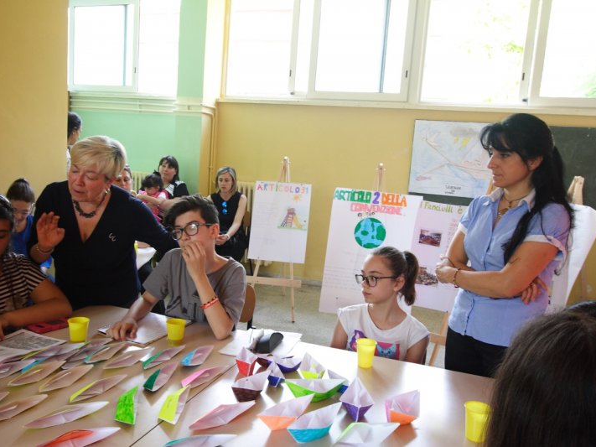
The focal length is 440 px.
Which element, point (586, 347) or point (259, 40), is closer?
point (586, 347)

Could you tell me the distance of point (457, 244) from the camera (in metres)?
1.89

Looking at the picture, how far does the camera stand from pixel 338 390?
1261 mm

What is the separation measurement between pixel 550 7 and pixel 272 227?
133 inches

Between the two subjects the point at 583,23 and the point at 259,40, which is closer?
the point at 583,23

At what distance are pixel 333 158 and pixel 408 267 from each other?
3.13 m

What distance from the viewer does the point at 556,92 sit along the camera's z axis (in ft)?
14.3

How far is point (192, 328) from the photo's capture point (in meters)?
1.74

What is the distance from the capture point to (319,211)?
5104 mm

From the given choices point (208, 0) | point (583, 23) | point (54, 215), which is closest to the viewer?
point (54, 215)

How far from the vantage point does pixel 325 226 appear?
201 inches

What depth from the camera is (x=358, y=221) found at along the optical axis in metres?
3.50

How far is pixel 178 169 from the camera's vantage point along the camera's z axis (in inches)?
203

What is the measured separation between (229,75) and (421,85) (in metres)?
2.32

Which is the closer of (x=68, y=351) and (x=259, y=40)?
(x=68, y=351)

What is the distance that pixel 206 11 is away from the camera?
16.3ft

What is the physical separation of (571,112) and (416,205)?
220cm

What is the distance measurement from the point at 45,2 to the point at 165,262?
1764mm

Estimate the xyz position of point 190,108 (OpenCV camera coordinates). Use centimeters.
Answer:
(-125, -134, 516)

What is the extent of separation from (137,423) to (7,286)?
3.36ft

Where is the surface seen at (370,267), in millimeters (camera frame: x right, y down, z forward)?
(320, 197, 1969)

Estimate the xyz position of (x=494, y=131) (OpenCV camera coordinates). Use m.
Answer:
(0.72, -0.34, 1.62)

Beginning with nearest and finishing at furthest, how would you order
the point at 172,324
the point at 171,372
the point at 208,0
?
the point at 171,372 < the point at 172,324 < the point at 208,0
